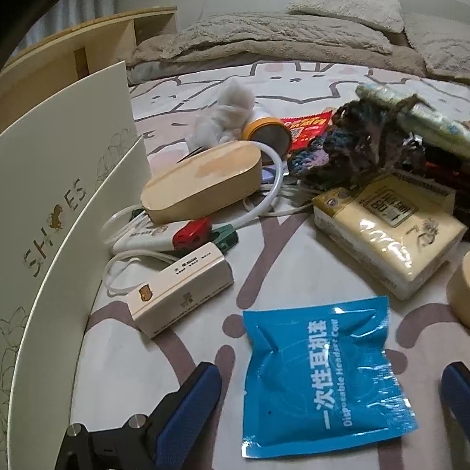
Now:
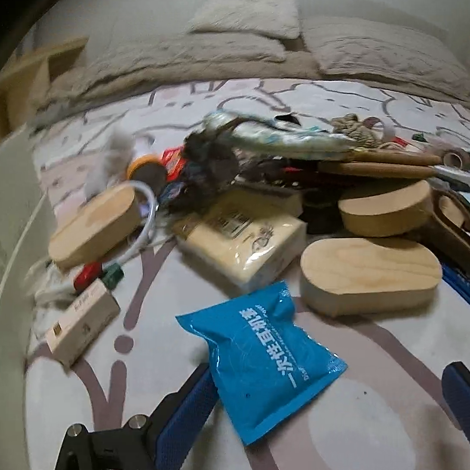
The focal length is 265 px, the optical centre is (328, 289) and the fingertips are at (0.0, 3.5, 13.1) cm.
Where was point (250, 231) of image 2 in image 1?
[413, 223]
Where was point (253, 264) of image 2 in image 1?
[419, 262]
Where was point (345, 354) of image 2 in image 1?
out of view
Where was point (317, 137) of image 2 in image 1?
out of view
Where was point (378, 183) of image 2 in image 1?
out of view
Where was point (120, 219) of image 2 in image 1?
[240, 178]
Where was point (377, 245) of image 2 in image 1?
out of view
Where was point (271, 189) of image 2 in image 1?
[425, 182]
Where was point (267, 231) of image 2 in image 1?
[432, 228]
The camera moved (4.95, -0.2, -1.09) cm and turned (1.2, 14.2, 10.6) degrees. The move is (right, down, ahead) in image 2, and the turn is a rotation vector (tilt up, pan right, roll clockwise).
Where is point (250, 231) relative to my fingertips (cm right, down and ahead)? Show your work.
Same point in image 1: (413, 223)
Lens distortion: too large to triangulate
Depth by eye ~ 14.7 cm
Right of the camera ~ -4.6 cm
Down from the camera ~ -3.4 cm
From the fingertips = (right, down, depth) - fingertips = (-4.6, -3.4, 14.7) - (0.0, 3.5, 13.1) = (-4.6, -6.9, 1.6) cm
Between the fingers? no
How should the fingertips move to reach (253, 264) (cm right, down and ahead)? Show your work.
Same point in image 1: (419, 262)
Lens distortion: small
Without the rotation = (419, 262) rotated by (-1.2, -14.2, -10.6) degrees = (345, 259)
Disparity in x = 345 - 253 = 92 px
Pixels from centre = 345 - 328 = 17 px
Depth = (focal length * move right - pixels from centre * move ahead) / disparity = (265 * 4.95 - 17 * (-1.09)) / 92 = (1311.75 - (-18.53)) / 92 = 1330.28 / 92 = 14.5 cm
Right of the camera = (x - centre x) * depth / focal length = (253 - 328) * 14.5 / 265 = -4.1 cm
Down from the camera = (y - centre y) * depth / focal length = (264 - 289) * 14.5 / 265 = -1.4 cm
From the fingertips = (right, down, depth) - fingertips = (-4.1, -1.4, 14.5) - (0.0, 3.5, 13.1) = (-4.1, -4.9, 1.4) cm
Between the fingers? no
